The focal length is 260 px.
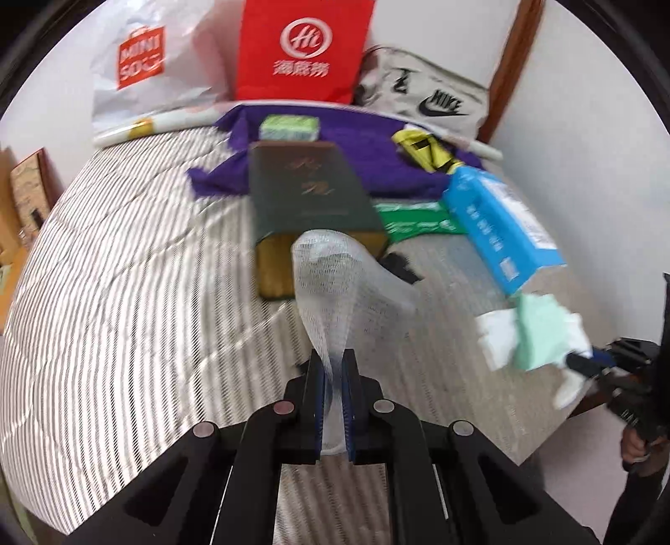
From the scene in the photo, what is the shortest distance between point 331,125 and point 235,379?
0.384m

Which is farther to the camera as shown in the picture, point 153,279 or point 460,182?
point 460,182

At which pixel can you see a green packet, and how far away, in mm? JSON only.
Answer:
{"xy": [415, 220], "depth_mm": 254}

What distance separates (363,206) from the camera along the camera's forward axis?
149 mm

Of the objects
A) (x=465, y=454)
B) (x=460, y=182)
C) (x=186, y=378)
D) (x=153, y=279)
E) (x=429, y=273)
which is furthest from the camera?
(x=460, y=182)

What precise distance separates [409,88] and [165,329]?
1.852 feet

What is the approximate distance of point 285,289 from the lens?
0.163 m

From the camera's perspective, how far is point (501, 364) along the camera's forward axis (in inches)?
7.05

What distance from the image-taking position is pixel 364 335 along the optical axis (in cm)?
13.0

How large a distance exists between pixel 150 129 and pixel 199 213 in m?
0.251

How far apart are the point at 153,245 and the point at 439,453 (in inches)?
9.25

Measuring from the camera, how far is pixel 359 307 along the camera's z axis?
5.19 inches

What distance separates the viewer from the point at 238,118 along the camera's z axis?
293 millimetres

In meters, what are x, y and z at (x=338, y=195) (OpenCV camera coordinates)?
(0.004, -0.059, 0.149)

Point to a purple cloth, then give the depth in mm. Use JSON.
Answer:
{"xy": [369, 143], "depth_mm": 348}

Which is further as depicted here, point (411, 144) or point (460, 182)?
point (411, 144)

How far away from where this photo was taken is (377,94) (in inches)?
16.00

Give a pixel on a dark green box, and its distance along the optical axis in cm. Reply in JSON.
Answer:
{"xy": [306, 193], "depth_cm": 14.4}

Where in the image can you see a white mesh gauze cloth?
[335, 277]

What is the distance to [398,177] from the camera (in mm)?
249

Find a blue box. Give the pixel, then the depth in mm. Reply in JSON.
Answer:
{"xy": [498, 227], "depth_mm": 217}

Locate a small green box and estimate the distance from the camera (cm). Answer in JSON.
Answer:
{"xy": [289, 126], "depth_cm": 27.7}

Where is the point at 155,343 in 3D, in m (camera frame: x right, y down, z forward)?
(-0.114, 0.034, 0.137)
